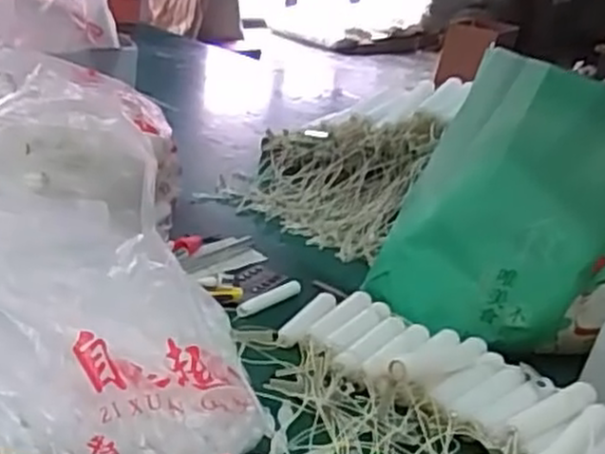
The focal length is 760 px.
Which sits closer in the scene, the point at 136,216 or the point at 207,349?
the point at 207,349

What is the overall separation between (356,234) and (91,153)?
32.2 centimetres

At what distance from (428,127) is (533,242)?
0.338m

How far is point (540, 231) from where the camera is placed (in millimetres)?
603

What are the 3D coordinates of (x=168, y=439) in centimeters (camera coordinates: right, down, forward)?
(-8.6, 13.7, 47.4)

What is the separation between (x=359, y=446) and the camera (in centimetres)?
52.7

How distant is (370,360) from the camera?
1.946ft

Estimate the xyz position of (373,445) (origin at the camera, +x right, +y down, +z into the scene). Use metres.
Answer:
(0.049, 0.152, 0.526)

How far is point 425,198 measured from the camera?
2.296 feet

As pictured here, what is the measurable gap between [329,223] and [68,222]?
399mm

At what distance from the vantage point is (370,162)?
0.945 m

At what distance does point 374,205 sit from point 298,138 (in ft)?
0.664

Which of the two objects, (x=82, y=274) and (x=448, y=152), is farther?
(x=448, y=152)

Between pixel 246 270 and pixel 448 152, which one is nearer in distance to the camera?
pixel 448 152

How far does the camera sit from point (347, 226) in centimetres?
90.1

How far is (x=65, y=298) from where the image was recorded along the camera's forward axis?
52.5 cm

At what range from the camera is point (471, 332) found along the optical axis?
0.658 meters

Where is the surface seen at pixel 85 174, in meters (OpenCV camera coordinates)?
(-0.212, -0.052, 0.728)

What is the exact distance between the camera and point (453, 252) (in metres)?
0.658

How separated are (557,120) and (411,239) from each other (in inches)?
6.44

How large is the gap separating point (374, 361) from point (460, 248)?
12.5cm

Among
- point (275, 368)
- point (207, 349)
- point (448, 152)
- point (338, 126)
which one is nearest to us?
point (207, 349)

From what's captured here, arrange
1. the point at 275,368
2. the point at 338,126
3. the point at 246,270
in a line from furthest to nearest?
the point at 338,126 > the point at 246,270 > the point at 275,368
